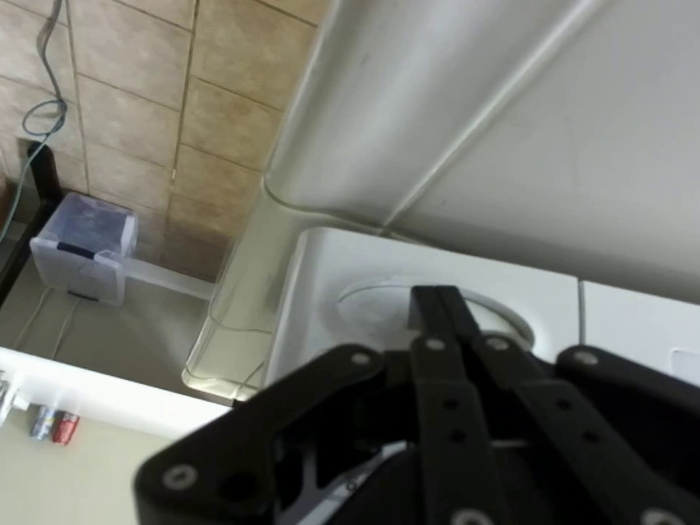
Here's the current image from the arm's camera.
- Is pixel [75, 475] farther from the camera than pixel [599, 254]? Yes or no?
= yes
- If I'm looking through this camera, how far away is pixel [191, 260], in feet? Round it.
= 8
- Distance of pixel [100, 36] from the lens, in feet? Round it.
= 5
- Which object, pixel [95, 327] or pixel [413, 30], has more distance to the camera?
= pixel [95, 327]
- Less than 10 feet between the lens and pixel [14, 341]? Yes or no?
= yes
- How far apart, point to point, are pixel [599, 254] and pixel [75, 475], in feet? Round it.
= 8
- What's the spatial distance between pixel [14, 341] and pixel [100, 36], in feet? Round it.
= 5
